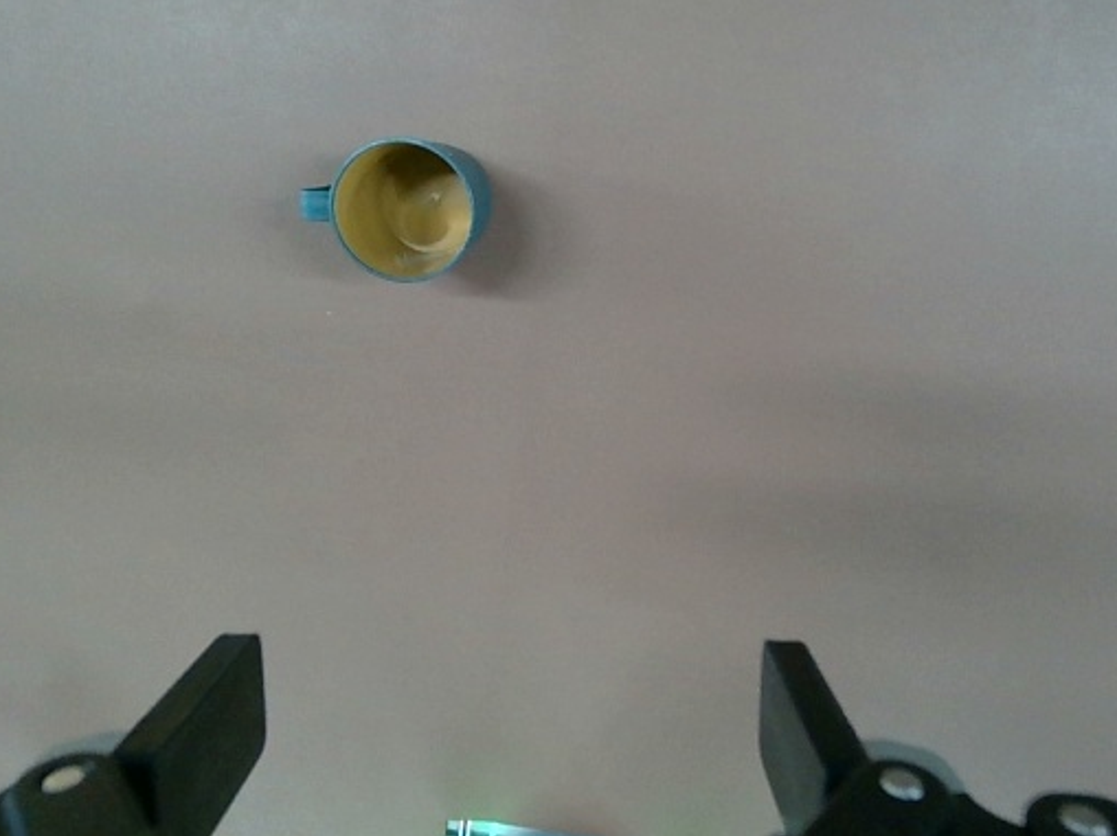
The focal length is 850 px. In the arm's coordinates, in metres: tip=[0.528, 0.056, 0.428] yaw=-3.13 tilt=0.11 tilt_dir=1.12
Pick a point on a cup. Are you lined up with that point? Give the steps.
Cup: at (407, 205)
Where the gripper would land: (584, 305)
Gap right in the image ≈ -0.119 m
Gap up in the image ≈ 0.068 m
Image right, in the arm's axes = (cos(yaw), sin(yaw)) = (cos(-3.13), sin(-3.13)) = (-1.000, -0.012)
Image up, in the arm's axes = (-sin(yaw), cos(yaw)) = (0.012, -1.000)
Move = gap right × image right + gap up × image up = -0.119 × (-1.000, -0.012) + 0.068 × (0.012, -1.000) = (0.120, -0.067) m
Target = tip + move = (0.528, 0.056) + (0.120, -0.067) = (0.648, -0.011) m
Length of the move = √(0.120² + (-0.067)²) = 0.137 m
Lined up (within 0.02 m)? 0.137 ≥ 0.02, so no
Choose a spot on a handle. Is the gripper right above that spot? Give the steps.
Handle: at (314, 205)
Where the gripper would land: (584, 305)
Gap right in the image ≈ -0.155 m
Gap up in the image ≈ 0.073 m
Image right, in the arm's axes = (cos(yaw), sin(yaw)) = (cos(-3.13), sin(-3.13)) = (-1.000, -0.012)
Image up, in the arm's axes = (-sin(yaw), cos(yaw)) = (0.012, -1.000)
Move = gap right × image right + gap up × image up = -0.155 × (-1.000, -0.012) + 0.073 × (0.012, -1.000) = (0.156, -0.071) m
Target = tip + move = (0.528, 0.056) + (0.156, -0.071) = (0.684, -0.015) m
Length of the move = √(0.156² + (-0.071)²) = 0.171 m
Lined up (within 0.02 m)? 0.171 ≥ 0.02, so no
